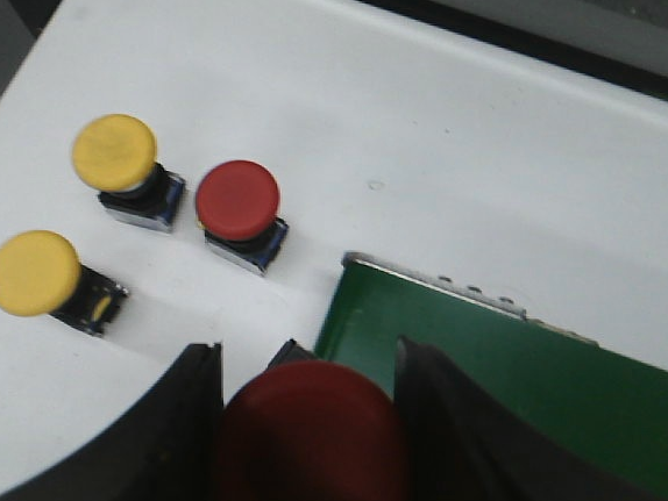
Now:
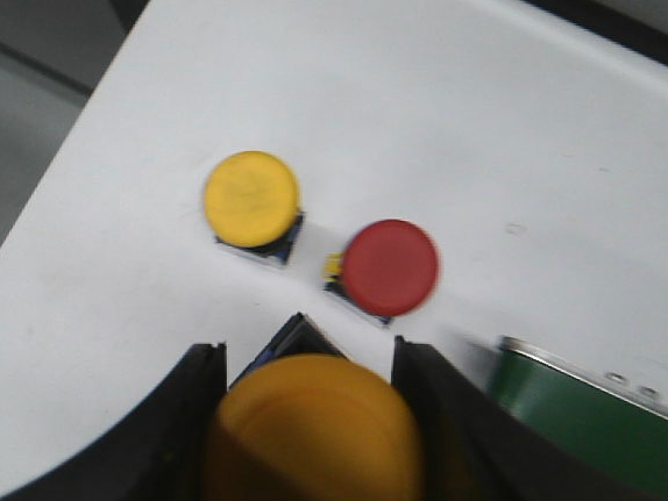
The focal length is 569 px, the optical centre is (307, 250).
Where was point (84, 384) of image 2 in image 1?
out of view
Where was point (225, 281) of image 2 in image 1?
[120, 248]
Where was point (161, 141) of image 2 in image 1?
[60, 133]
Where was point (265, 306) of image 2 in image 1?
[158, 267]
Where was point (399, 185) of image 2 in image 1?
[273, 155]
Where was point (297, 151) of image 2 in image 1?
[182, 133]
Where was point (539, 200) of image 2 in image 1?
[395, 159]
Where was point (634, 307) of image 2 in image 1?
[483, 241]
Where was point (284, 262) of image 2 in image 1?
[170, 224]
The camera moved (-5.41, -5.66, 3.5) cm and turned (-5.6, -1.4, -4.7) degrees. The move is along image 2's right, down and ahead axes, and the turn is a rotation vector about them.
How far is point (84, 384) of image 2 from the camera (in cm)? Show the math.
In image 1: out of view, so can't triangulate
Depth ≈ 27.8 cm
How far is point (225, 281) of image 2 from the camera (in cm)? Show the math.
In image 1: (120, 248)
Lens distortion: small
Corrected for the turn = (120, 248) rotated by (5.6, 1.4, 4.7) degrees = (137, 178)
Disparity in y = 178 − 281 = -103 px
Pixels from centre = 178 − 250 = -72 px
Depth = (focal length × move down − pixels from centre × move ahead) / disparity = (569 × (-5.66) − (-72) × 3.5) / (-103) = (-3220.54 − (-252)) / (-103) = -2968.54 / (-103) = 28.8 cm
